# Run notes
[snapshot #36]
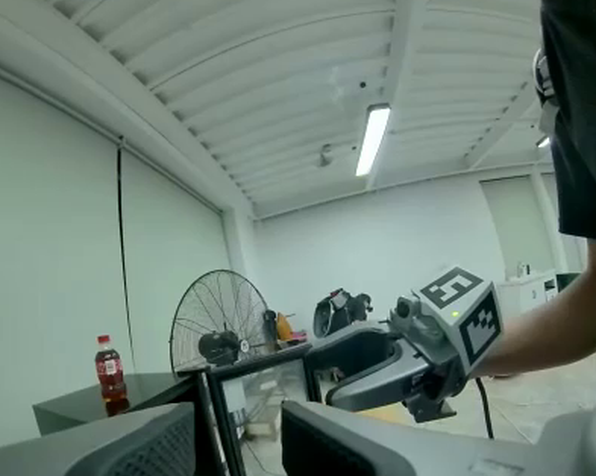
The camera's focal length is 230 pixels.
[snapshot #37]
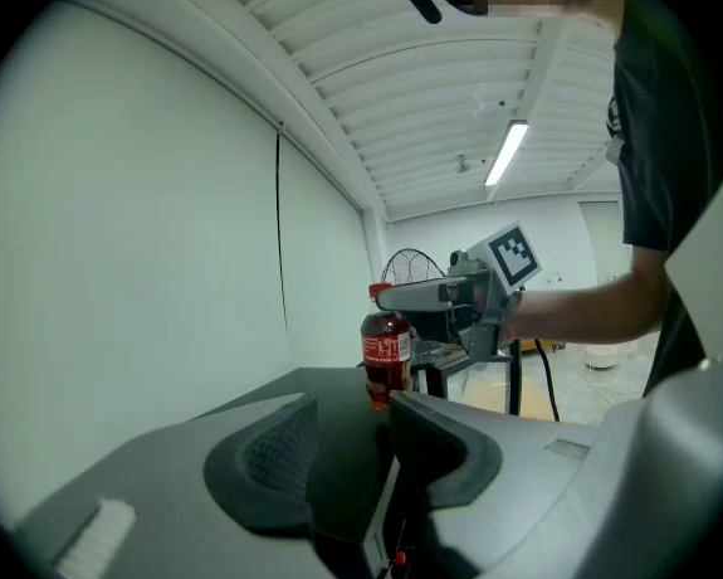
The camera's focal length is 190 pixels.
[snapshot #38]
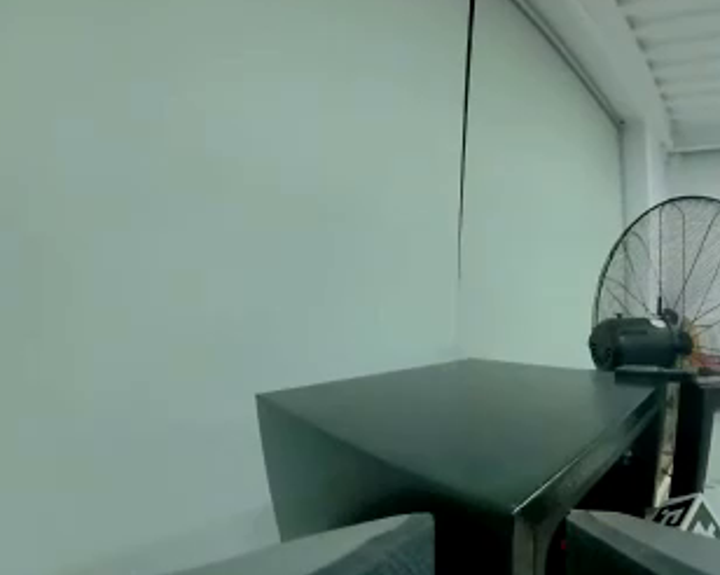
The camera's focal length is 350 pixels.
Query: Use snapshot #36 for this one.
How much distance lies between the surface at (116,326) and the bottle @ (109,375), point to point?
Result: About 0.82 m
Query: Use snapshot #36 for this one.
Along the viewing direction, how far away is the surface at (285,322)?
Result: About 2.84 m
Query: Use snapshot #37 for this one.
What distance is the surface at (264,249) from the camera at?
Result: About 0.91 m
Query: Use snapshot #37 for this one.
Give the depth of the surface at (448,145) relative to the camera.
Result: About 1.87 m
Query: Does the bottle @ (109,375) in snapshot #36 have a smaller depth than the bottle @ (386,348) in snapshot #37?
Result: No
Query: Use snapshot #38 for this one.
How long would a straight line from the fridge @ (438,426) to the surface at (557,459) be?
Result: About 0.11 m
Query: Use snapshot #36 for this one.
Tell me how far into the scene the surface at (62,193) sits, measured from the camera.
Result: About 0.80 m
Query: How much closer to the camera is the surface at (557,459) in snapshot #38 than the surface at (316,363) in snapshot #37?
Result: 1.00 m
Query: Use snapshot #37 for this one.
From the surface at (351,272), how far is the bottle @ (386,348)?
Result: About 1.85 m
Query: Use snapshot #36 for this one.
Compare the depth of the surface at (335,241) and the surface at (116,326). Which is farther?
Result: The surface at (335,241)
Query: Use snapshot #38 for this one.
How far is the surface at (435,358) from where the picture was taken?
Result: About 1.04 m
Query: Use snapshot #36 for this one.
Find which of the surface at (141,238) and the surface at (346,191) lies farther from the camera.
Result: The surface at (346,191)
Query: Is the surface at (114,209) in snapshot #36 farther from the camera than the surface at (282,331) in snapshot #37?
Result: Yes
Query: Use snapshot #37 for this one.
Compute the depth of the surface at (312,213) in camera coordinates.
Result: About 1.44 m
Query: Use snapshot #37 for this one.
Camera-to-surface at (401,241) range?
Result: About 3.40 m
